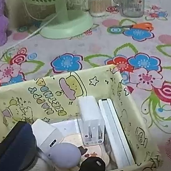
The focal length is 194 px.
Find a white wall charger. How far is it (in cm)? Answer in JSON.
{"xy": [91, 118], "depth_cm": 23.6}
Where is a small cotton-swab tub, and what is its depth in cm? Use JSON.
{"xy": [97, 3], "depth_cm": 61.8}
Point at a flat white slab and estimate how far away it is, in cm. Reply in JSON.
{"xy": [116, 131], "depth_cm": 23.5}
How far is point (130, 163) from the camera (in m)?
0.200
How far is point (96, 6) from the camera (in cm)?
62.5
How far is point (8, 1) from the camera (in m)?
0.564
